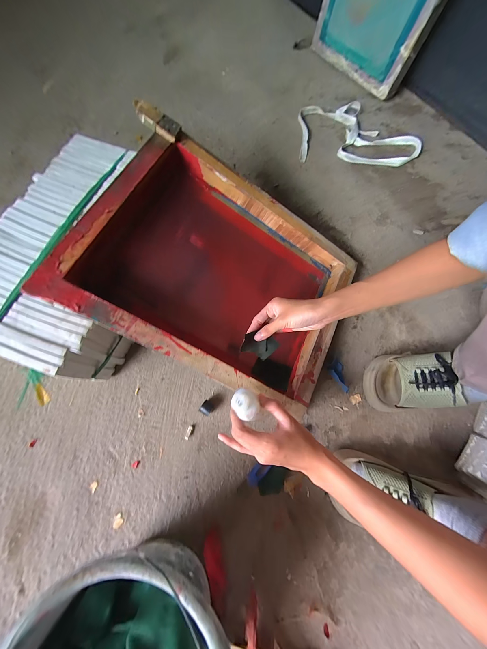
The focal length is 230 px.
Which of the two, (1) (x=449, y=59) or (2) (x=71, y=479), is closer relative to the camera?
(2) (x=71, y=479)

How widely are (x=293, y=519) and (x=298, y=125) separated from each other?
0.994 meters

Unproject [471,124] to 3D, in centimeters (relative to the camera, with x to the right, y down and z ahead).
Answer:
(65.6, -57.4, 65.0)

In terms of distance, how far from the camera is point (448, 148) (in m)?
0.648

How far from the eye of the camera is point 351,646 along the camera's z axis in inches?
13.16

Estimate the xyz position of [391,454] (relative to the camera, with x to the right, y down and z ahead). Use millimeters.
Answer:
(268, 237, 412)

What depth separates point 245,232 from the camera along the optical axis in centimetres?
46.5

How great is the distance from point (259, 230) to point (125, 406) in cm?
43.9

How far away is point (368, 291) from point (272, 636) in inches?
20.41

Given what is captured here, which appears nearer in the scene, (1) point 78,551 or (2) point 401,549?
(2) point 401,549

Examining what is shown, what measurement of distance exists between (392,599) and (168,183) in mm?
750

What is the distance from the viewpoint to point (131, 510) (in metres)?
0.381

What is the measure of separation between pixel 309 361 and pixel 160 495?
1.142ft

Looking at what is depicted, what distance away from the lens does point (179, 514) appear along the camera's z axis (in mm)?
379

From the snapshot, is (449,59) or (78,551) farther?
(449,59)

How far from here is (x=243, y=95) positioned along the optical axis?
0.773 metres

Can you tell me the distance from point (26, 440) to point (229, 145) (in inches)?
33.53

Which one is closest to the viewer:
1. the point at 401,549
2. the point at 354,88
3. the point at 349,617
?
the point at 401,549

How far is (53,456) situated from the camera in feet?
1.332

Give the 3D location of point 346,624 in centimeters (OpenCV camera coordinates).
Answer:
(15.5, 45.2, 34.1)

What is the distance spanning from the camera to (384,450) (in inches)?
16.32

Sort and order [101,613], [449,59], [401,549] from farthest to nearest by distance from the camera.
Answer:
[449,59] → [101,613] → [401,549]

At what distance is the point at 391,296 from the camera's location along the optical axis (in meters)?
0.315
